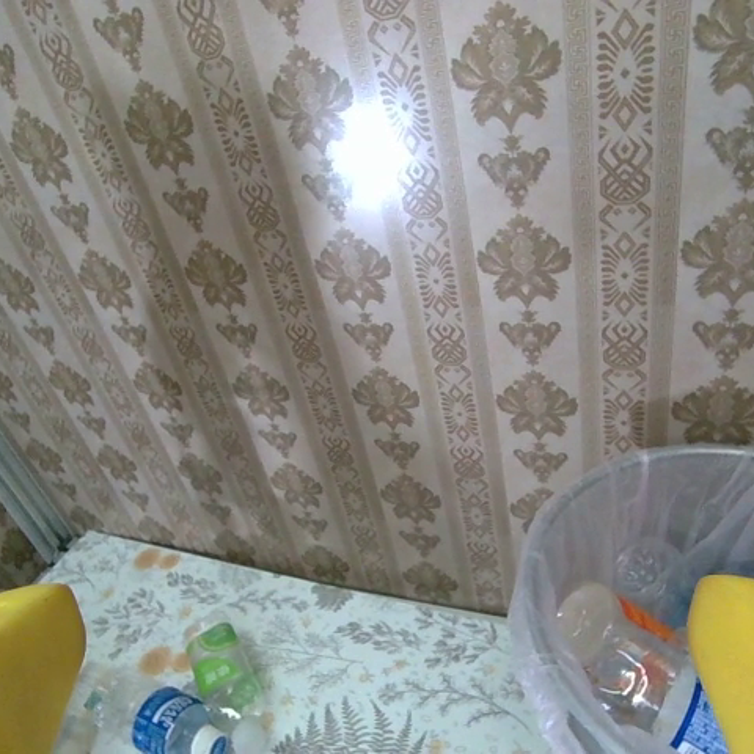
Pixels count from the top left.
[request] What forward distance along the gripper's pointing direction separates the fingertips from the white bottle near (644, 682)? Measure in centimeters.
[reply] 18.9
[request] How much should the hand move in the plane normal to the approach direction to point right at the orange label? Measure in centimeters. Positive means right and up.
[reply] [17.5, -25.4]
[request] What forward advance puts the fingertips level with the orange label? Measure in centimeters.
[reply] 24.2
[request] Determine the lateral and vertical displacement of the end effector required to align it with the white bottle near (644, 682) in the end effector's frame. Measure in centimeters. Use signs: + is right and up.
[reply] [16.5, -25.8]
